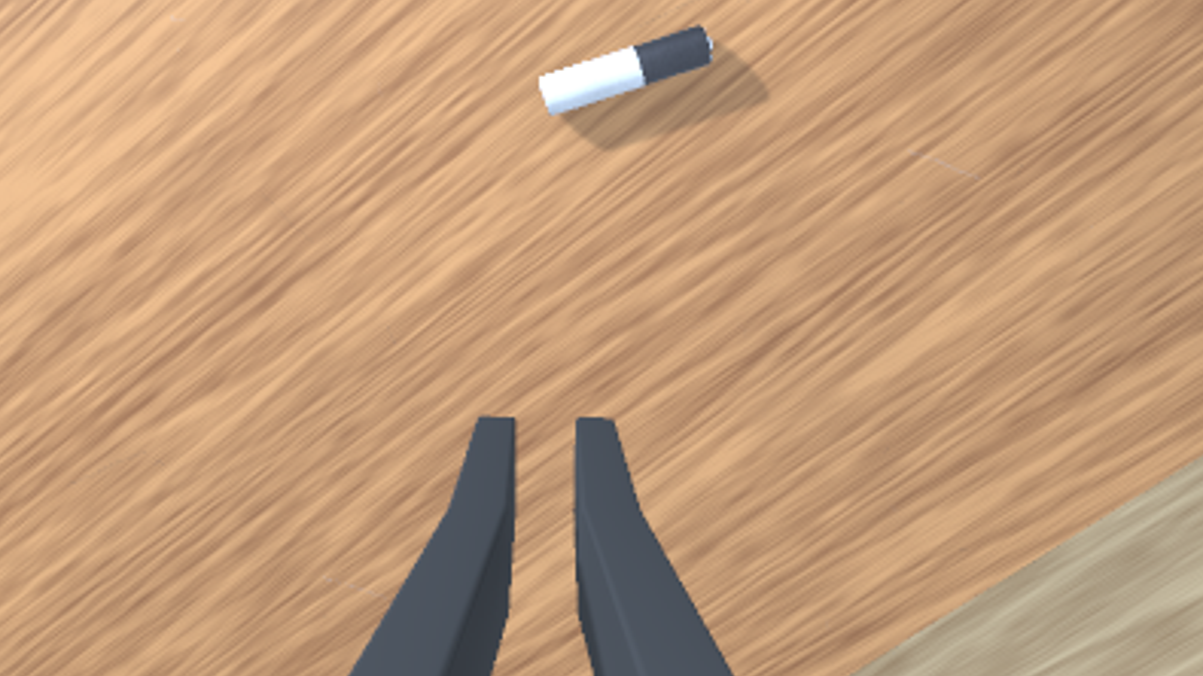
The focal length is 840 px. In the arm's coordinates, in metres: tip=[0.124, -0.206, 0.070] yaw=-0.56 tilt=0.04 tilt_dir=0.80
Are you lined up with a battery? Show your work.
Battery: pixel (625, 68)
Spot straight below the gripper: (544, 301)
Offset right in the picture ≈ 0.020 m
Offset up in the picture ≈ 0.066 m
Picture right, in the arm's axes = (cos(yaw), sin(yaw)) = (cos(-0.56), sin(-0.56)) = (0.847, -0.531)
Picture up, in the arm's axes = (-sin(yaw), cos(yaw)) = (0.531, 0.847)
Move = offset right * picture right + offset up * picture up = 0.020 * (0.847, -0.531) + 0.066 * (0.531, 0.847) = (0.052, 0.045) m
Goal = tip + move = (0.124, -0.206) + (0.052, 0.045) = (0.176, -0.161) m
Length of the move = sqrt(0.052^2 + 0.045^2) = 0.069 m
Lined up (within 0.02 m)? 0.069 >= 0.02, so no
